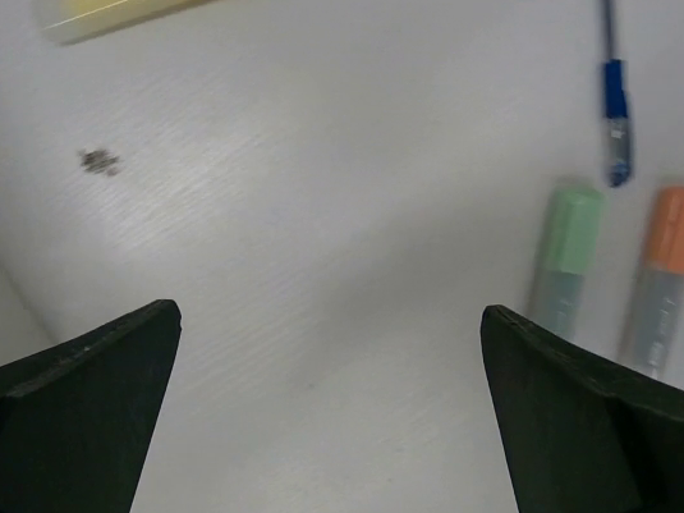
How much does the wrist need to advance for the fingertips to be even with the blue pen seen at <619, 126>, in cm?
13.6
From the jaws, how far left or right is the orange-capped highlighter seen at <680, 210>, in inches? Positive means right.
7.1
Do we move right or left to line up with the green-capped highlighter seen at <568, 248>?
right
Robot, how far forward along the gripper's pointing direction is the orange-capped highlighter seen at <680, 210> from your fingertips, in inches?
4.0
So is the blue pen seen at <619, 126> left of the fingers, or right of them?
right
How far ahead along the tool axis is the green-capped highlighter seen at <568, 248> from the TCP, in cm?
8.9
